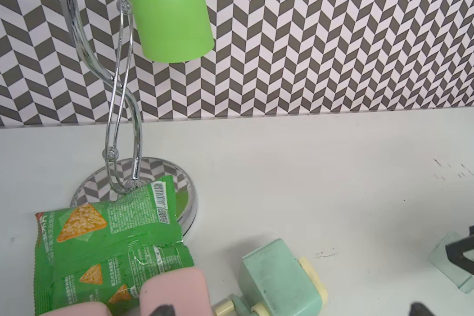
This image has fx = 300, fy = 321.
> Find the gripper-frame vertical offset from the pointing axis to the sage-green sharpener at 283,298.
Down 177 mm.
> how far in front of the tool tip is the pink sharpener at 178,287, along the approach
113 mm.
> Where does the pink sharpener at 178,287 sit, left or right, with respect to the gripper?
Left.
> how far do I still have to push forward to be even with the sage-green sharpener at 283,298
138 mm.
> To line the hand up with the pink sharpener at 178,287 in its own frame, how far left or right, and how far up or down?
Left 82 mm / down 132 mm.
